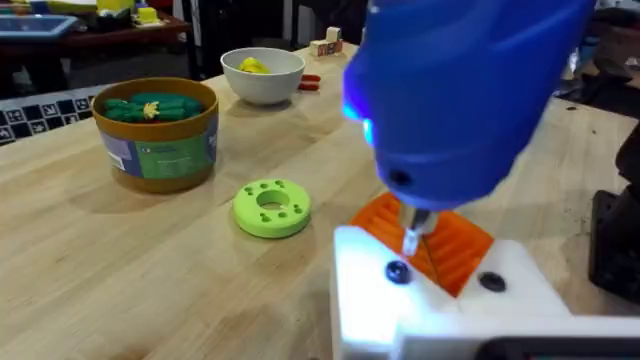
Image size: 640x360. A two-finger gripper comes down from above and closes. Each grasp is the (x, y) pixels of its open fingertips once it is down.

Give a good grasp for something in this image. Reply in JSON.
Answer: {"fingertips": [[232, 228], [313, 221]]}

